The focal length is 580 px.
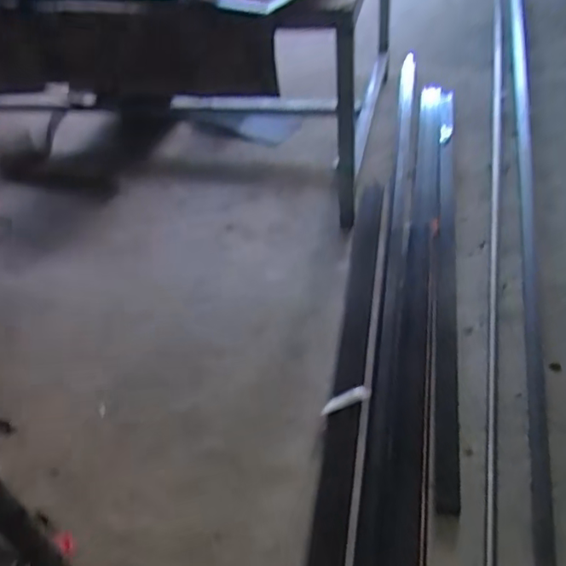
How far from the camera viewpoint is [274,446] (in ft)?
4.618

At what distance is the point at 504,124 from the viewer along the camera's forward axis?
2420 mm

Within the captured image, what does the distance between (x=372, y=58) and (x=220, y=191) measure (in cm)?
98.1

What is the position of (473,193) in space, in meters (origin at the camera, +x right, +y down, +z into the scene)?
(0.711, -0.336, 2.154)

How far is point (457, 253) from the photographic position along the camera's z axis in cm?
185.2

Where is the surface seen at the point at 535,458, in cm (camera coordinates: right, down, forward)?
(60.0, 41.6, 137.0)

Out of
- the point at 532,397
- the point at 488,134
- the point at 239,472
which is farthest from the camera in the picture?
the point at 488,134

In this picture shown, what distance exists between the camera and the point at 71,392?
1.622 meters

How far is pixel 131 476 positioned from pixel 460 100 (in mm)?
2064

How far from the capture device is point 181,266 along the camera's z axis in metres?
2.033

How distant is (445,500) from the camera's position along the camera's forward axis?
1.276 m

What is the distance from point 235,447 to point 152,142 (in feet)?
5.167

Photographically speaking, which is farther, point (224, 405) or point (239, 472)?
point (224, 405)

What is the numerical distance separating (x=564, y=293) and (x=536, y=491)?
2.179ft

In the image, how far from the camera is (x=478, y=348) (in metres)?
1.582

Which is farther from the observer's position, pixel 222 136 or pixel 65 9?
pixel 222 136

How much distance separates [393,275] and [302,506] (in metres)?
0.853

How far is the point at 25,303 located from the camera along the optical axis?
189.3 cm

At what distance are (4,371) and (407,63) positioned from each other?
86.00 inches

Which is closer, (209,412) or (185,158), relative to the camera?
(209,412)

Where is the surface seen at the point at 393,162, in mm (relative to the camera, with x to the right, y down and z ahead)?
(432, -472, 2256)

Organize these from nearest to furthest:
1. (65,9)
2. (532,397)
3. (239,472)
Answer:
(239,472)
(532,397)
(65,9)

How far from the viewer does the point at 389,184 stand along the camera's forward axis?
216.6cm
